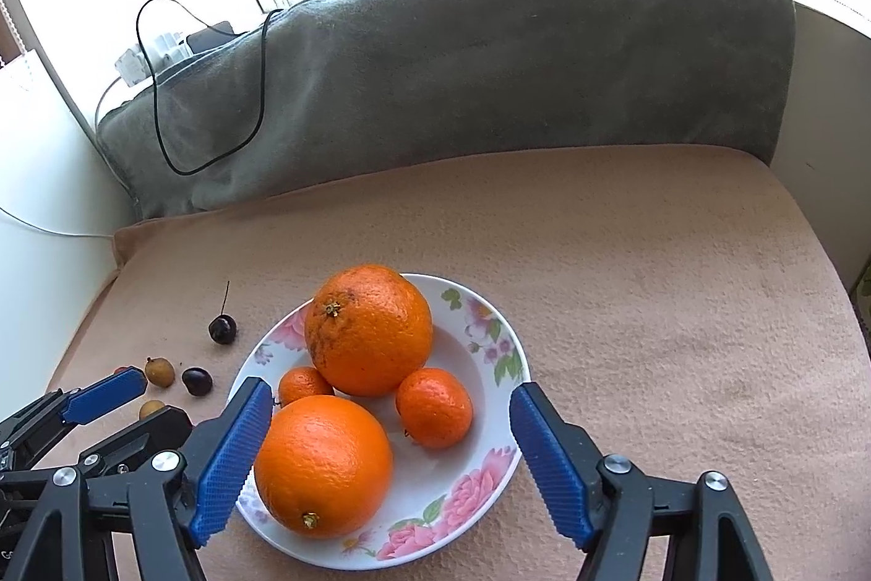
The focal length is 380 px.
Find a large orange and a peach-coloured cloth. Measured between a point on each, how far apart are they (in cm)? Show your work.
Large orange: at (369, 323), depth ~ 18.8 cm
Peach-coloured cloth: at (678, 309), depth ~ 18.8 cm
Difference across the image ~ 19.1 cm
Depth difference = 18.8 - 18.8 = 0.0 cm
Total distance = sqrt(difference across the image**2 + depth difference**2) = sqrt(19.1**2 + 0.0**2) = 19.1 cm
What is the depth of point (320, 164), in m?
0.356
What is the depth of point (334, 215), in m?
0.369
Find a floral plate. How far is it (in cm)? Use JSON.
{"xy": [438, 496], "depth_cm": 15.9}
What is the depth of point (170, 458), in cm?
7.0
